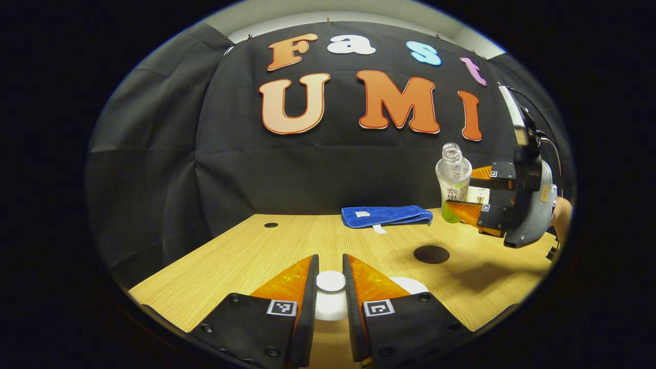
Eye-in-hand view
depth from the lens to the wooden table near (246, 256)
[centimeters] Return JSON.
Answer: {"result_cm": 36.8}
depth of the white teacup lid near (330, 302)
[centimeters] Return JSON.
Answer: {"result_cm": 8.4}
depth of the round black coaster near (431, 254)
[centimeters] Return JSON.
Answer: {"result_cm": 33.8}
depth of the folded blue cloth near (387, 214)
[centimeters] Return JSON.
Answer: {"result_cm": 63.0}
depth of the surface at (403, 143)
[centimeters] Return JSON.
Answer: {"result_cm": 62.1}
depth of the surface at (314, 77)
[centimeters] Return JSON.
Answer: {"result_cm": 56.3}
